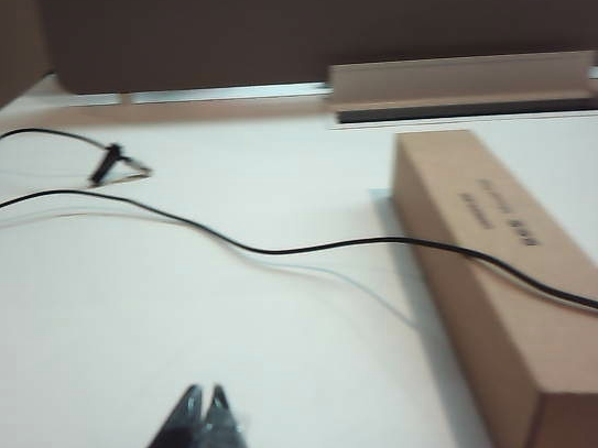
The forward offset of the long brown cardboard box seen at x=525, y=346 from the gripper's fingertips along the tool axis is 10.0 cm.
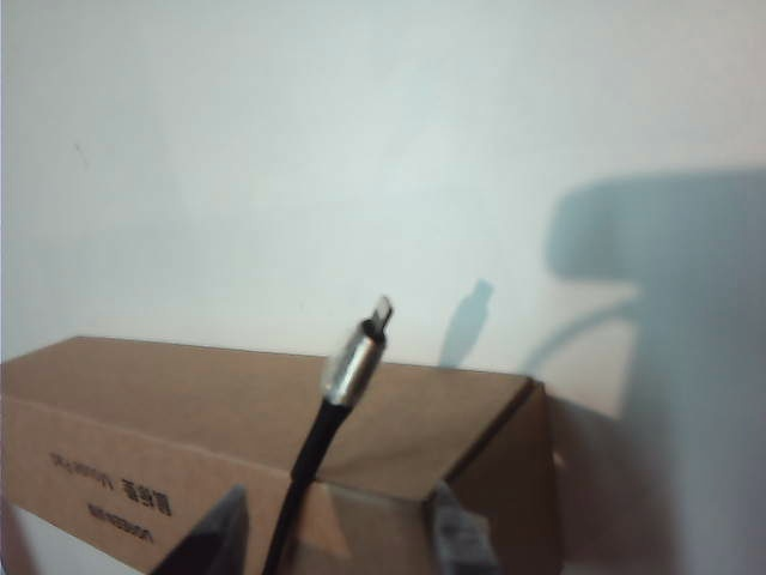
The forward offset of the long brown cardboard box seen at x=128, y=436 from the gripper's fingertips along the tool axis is 7.1 cm.
